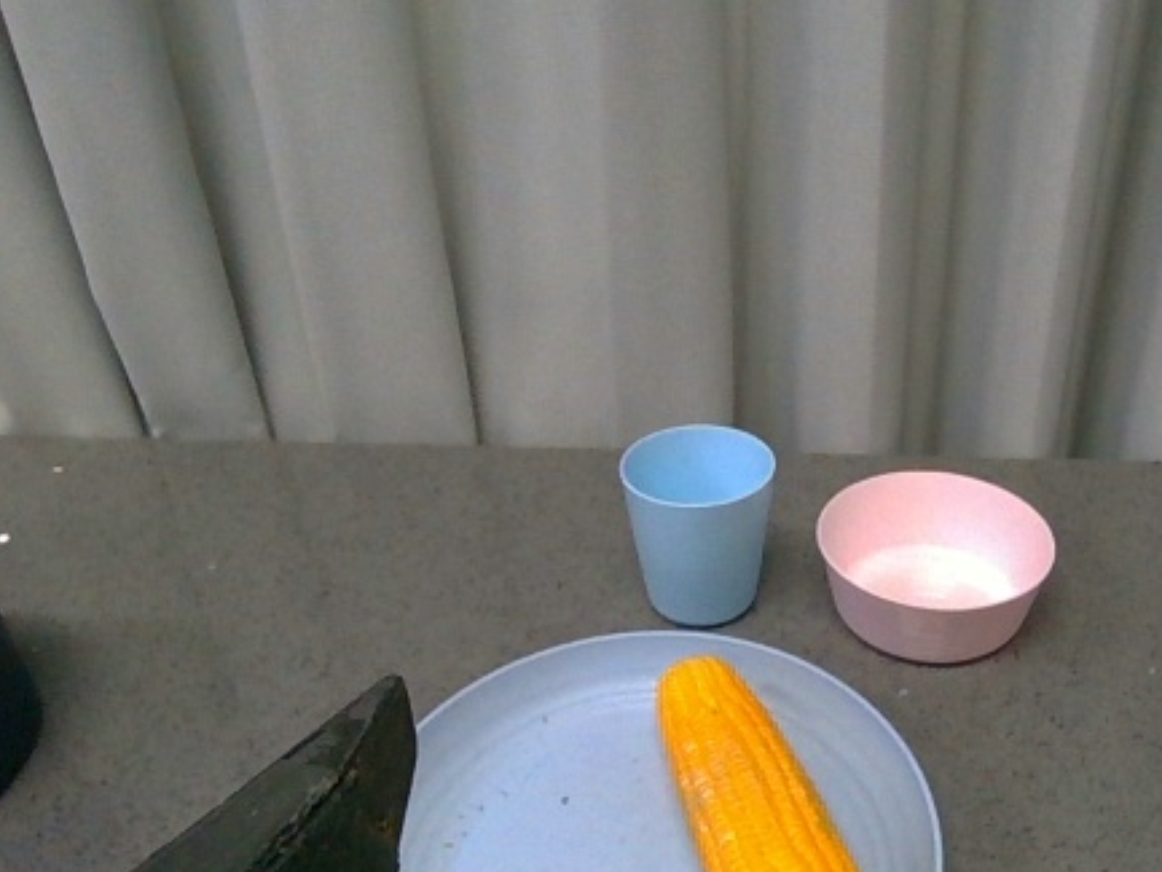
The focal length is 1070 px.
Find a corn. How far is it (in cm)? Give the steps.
Pixel: (766, 827)
Edges: (701, 863), (821, 803)
Size in the image = sqrt((821 - 701)^2 + (863 - 803)^2) = 134 px
Actual size: about 4.8 cm
Distance from the camera = focal length * actual size / size in the image = 1070 * 4.8 / 134 = 38.3 cm
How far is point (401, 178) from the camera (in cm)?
59.5
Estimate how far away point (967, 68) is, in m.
0.614
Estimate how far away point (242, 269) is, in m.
0.654
